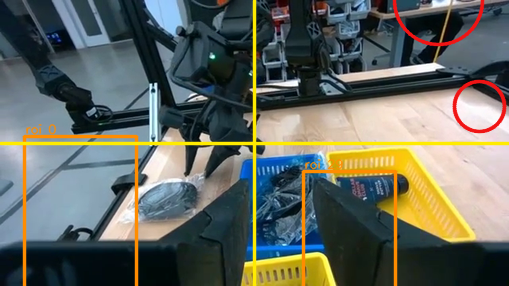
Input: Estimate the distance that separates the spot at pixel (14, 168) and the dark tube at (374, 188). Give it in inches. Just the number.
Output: 120.8
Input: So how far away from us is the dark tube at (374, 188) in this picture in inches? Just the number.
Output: 12.8
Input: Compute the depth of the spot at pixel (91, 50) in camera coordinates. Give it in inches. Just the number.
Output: 208.2
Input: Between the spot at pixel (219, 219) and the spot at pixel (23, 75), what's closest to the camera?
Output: spot at pixel (219, 219)
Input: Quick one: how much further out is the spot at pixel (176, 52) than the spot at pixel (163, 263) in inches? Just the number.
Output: 12.9
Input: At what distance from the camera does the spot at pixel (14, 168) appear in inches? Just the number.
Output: 90.8
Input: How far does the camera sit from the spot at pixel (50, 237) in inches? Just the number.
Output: 60.2
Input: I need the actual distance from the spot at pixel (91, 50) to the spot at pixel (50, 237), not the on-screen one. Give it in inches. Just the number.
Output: 197.6
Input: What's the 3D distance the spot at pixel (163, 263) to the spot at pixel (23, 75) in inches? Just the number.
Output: 244.7
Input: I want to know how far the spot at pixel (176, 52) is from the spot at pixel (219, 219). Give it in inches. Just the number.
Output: 13.6
